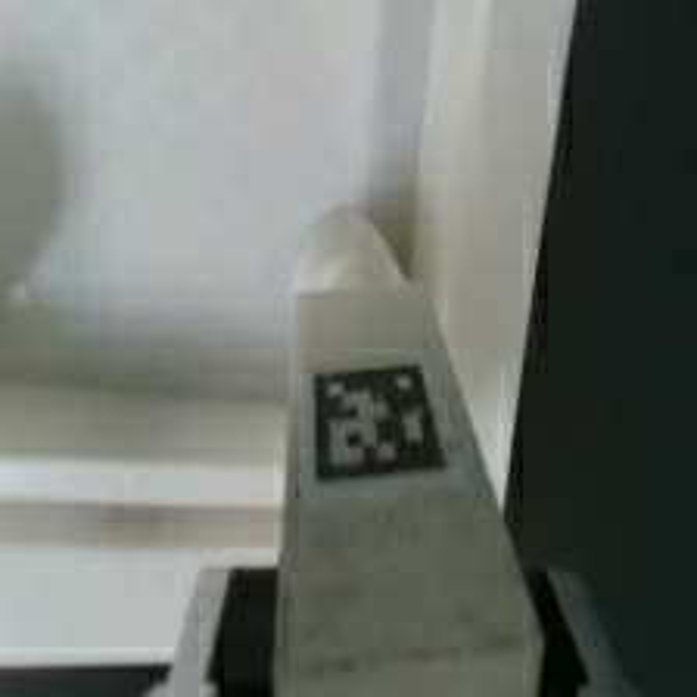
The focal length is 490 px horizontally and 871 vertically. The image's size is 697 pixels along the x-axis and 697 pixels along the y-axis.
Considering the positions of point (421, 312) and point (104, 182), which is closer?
point (421, 312)

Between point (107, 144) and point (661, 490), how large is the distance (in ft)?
0.642

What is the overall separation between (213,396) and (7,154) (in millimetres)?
63

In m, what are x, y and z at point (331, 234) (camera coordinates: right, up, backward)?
(-0.006, 0.017, -0.134)

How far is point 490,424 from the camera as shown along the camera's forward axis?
135mm

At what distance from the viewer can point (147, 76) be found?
12.9 centimetres

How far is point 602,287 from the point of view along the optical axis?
162 mm

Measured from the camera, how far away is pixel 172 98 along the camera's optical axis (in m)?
0.131

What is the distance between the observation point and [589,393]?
170 mm

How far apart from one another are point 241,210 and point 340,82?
34 mm

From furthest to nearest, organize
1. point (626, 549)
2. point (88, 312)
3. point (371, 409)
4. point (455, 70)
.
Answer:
point (626, 549), point (88, 312), point (455, 70), point (371, 409)

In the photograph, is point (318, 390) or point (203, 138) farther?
point (203, 138)

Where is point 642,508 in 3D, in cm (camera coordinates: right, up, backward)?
(10.7, -3.5, -18.3)

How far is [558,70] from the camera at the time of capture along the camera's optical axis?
0.118 m

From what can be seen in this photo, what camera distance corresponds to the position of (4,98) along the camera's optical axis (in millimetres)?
125

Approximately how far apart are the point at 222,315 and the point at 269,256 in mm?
17

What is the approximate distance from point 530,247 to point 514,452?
57mm

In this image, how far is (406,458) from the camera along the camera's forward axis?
75 millimetres

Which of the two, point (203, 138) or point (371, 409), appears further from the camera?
point (203, 138)

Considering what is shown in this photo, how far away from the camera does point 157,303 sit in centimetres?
14.1

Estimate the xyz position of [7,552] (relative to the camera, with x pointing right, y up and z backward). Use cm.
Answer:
(-8.6, -2.9, -12.3)

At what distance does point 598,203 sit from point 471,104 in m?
0.064

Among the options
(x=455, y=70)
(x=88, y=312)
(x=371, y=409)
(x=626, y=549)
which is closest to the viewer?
(x=371, y=409)
